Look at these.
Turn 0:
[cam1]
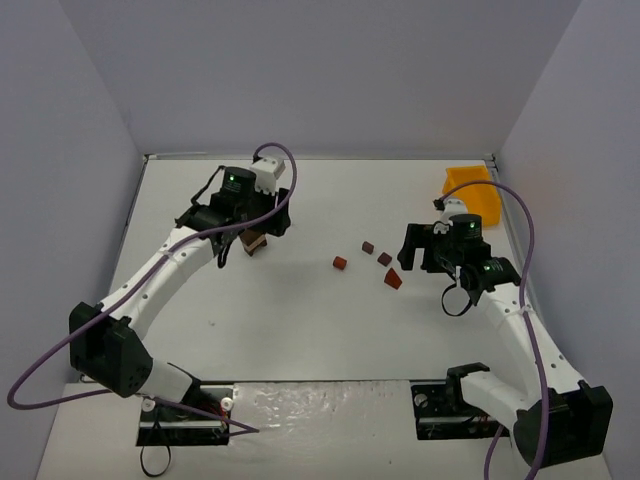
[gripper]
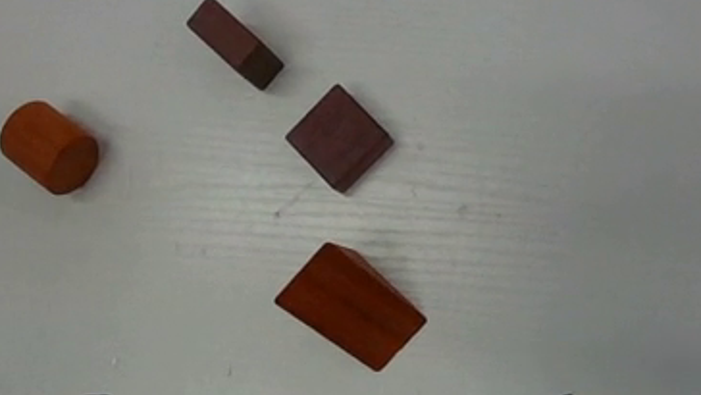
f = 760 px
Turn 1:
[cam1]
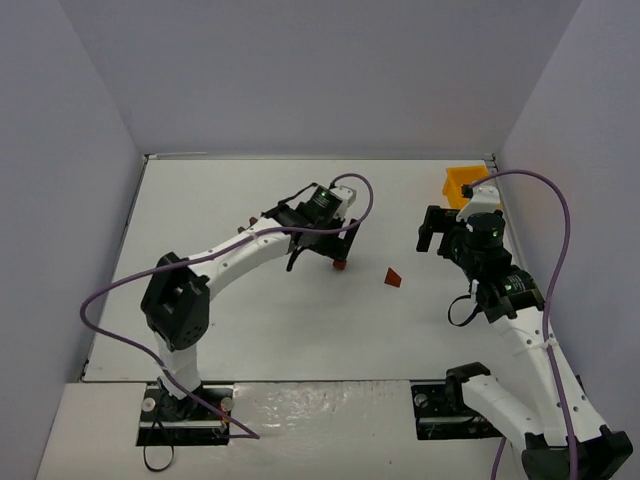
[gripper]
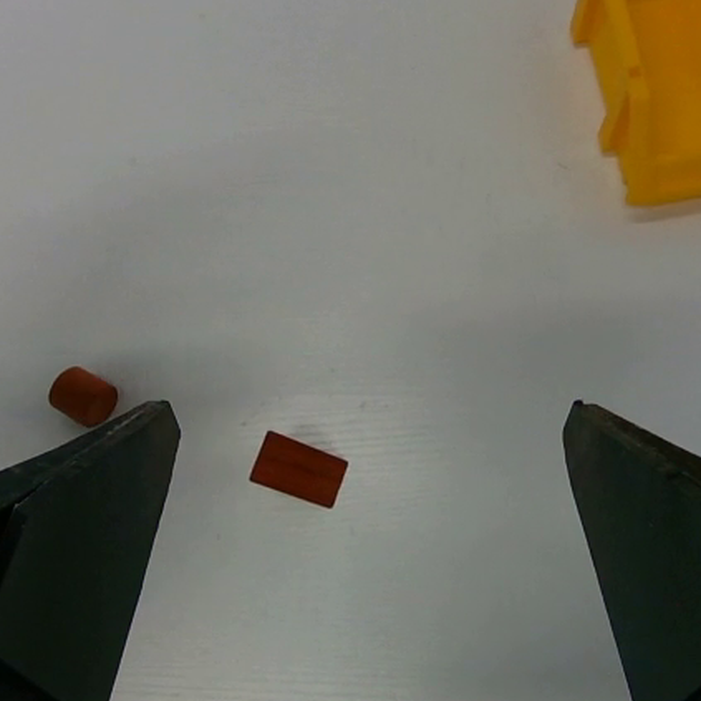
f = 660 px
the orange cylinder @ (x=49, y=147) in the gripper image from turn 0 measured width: 1.1 in
